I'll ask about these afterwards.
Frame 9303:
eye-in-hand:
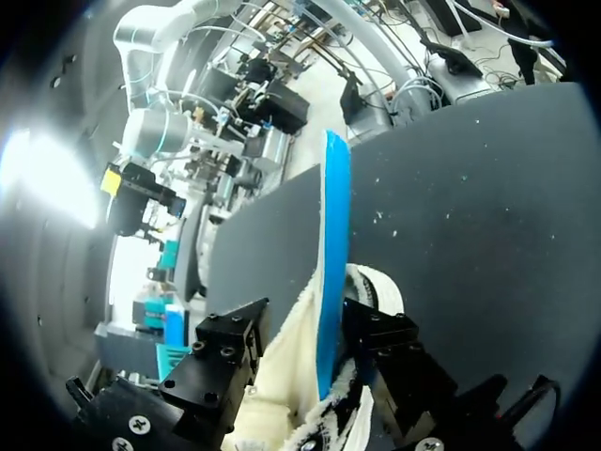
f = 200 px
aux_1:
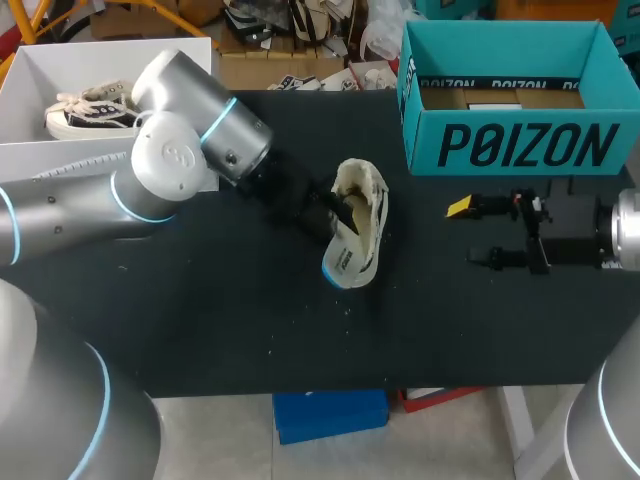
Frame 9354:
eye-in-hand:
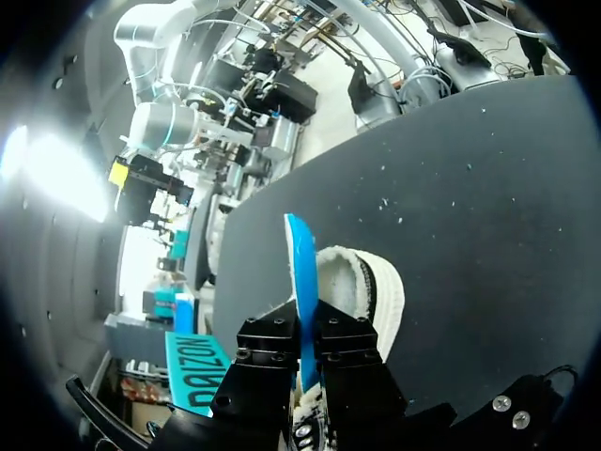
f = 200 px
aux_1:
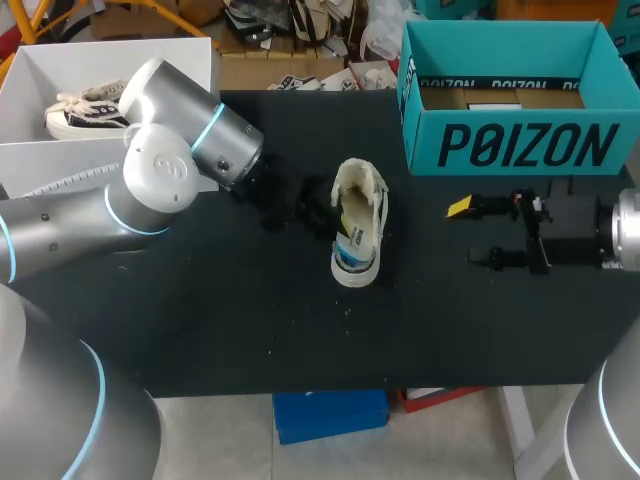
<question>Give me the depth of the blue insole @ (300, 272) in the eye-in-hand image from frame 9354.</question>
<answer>approx. 9.8 cm</answer>
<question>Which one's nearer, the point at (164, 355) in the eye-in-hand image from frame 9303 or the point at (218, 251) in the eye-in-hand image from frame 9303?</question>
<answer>the point at (164, 355) in the eye-in-hand image from frame 9303</answer>
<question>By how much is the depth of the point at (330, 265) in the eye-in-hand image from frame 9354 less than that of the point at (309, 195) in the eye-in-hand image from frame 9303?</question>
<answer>12.2 cm</answer>
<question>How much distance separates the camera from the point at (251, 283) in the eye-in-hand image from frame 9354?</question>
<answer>approx. 36.0 cm</answer>
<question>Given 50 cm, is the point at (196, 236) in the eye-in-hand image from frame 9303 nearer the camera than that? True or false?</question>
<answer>false</answer>
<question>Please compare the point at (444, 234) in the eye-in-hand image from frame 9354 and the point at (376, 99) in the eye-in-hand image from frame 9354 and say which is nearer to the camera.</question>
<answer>the point at (444, 234) in the eye-in-hand image from frame 9354</answer>
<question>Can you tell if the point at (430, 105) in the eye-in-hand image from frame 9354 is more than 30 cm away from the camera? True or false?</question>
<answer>false</answer>
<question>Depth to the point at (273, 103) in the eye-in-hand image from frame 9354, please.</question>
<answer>approx. 175.8 cm</answer>
